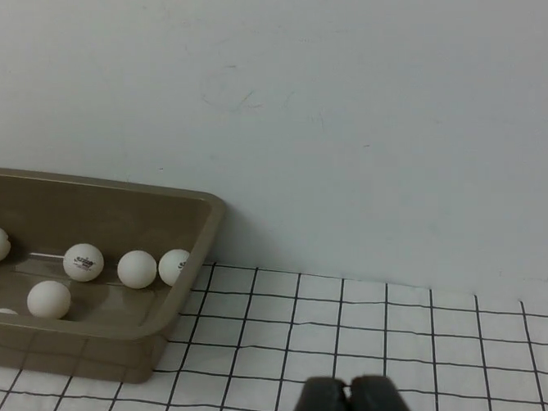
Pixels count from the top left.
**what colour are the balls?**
White

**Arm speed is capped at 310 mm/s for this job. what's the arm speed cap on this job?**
The arm speed is capped at 310 mm/s.

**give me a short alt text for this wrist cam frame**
Tray of balls by a wall

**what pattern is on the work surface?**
It has a grid of thin dark lines on a white background.

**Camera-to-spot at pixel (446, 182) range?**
71.6 cm

